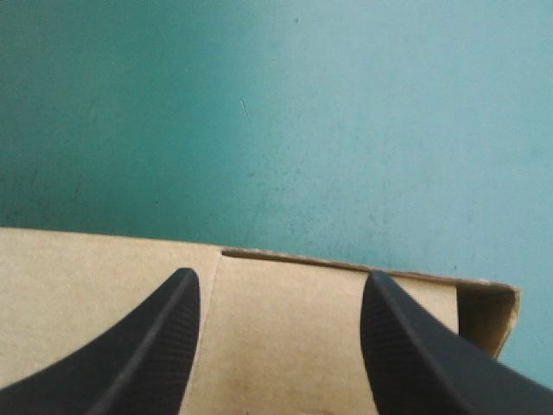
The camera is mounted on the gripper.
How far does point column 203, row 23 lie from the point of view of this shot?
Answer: 16 inches
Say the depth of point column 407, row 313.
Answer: 4 inches
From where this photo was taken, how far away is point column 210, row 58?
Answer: 16 inches
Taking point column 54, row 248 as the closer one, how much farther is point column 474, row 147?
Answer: 6 inches
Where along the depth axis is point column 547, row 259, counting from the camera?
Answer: 12 inches
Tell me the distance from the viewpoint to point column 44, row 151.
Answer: 16 inches
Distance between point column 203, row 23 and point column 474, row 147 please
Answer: 10 inches
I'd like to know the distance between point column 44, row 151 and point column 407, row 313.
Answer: 16 inches
